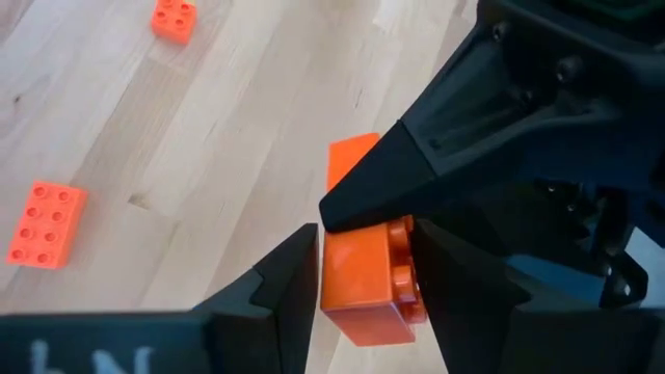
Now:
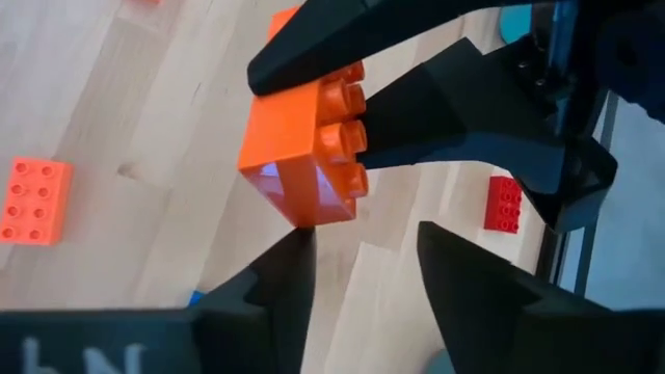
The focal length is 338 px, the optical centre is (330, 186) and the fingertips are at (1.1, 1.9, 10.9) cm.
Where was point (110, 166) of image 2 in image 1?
[123, 195]
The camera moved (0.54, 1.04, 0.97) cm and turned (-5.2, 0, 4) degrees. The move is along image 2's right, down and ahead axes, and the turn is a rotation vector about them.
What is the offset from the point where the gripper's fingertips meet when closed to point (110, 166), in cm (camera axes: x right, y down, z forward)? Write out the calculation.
In image 1: (123, 195)
Lens distortion: small
Corrected for the turn = (123, 195) rotated by (5.2, 0, -4) degrees = (123, 179)
Parallax in x = 123 - 110 = 13 px
Pixels from centre = 123 - 330 = -207 px
Depth = (focal length * move right - pixels from centre * move ahead) / parallax = (338 * 0.54 - (-207) * 0.97) / 13 = (182.52 - (-200.79)) / 13 = 383.31 / 13 = 29.5 cm
Right of the camera: about -19.4 cm
Down from the camera: about -1.8 cm
Offset = (right, down, depth) - fingertips = (-19.4, -1.8, 29.5) - (1.1, 1.9, 10.9) = (-20.5, -3.7, 18.6) cm
Would the fingertips close on that exact spot? no
